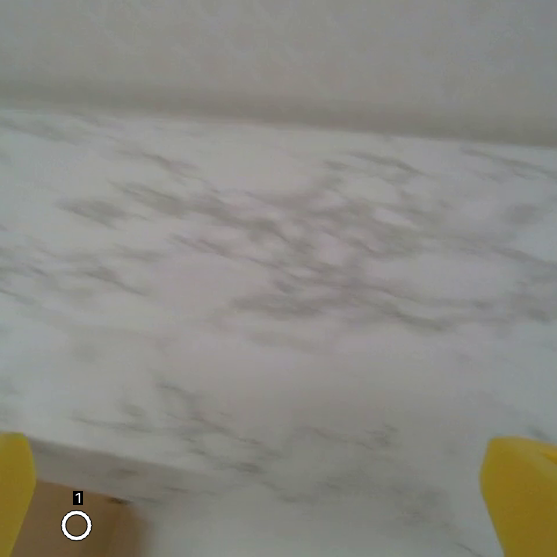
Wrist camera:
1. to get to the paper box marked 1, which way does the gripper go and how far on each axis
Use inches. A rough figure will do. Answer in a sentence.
Relative to the gripper's fingertips, the paper box marked 1 is positioned 4 inches left, 6 inches down and 4 inches forward.
